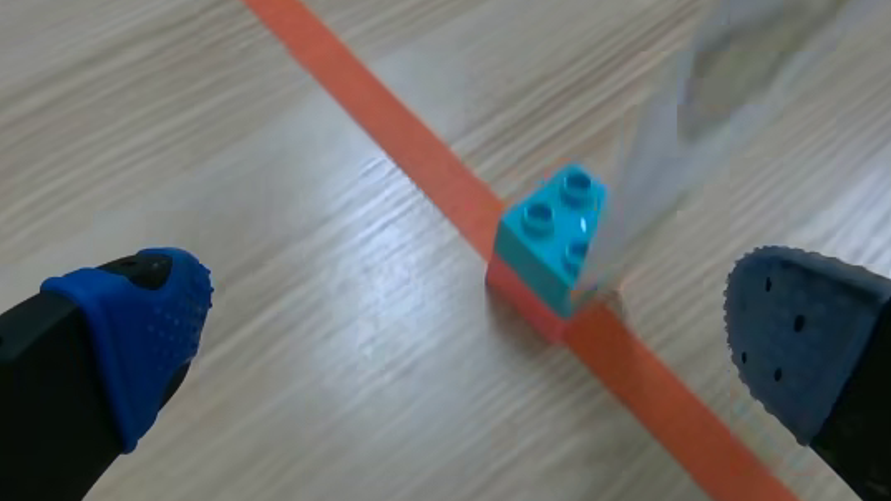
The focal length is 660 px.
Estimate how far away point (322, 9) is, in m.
0.283
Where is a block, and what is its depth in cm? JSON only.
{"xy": [551, 238], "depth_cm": 18.6}
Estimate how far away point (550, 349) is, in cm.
20.9
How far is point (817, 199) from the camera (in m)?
0.237
